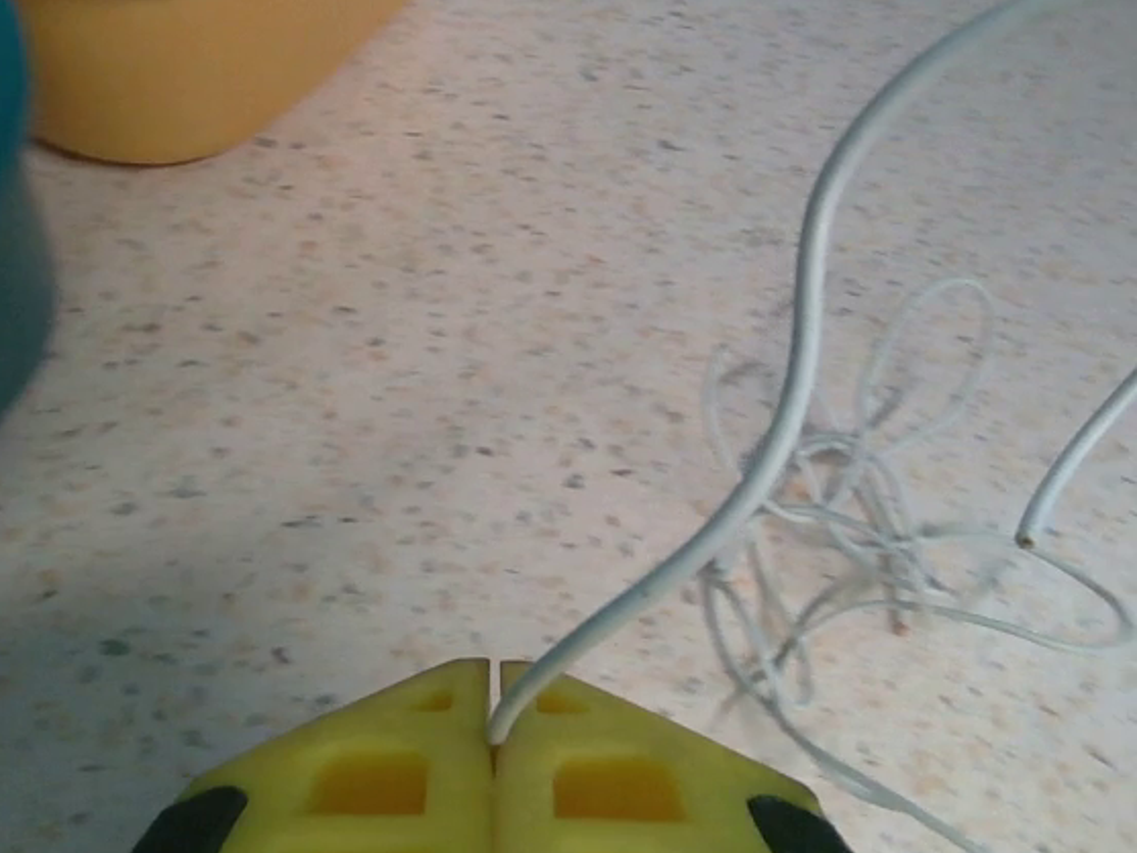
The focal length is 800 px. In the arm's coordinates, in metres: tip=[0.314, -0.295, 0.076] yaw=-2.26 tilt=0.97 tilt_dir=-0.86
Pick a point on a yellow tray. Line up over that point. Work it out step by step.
Yellow tray: at (178, 39)
Where the gripper would land: (415, 751)
Error right in the picture ≈ -0.059 m
Error up in the picture ≈ 0.115 m
Picture right, in the arm's axes = (cos(yaw), sin(yaw)) = (cos(-2.26), sin(-2.26)) = (-0.636, -0.772)
Picture up, in the arm's axes = (-sin(yaw), cos(yaw)) = (0.772, -0.636)
Move = error right × picture right + error up × picture up = -0.059 × (-0.636, -0.772) + 0.115 × (0.772, -0.636) = (0.126, -0.028) m
Goal = tip + move = (0.314, -0.295) + (0.126, -0.028) = (0.440, -0.323) m
Distance to move = √(0.126² + (-0.028)²) = 0.129 m
Lined up before moving (within 0.02 m)? 0.129 ≥ 0.02, so no
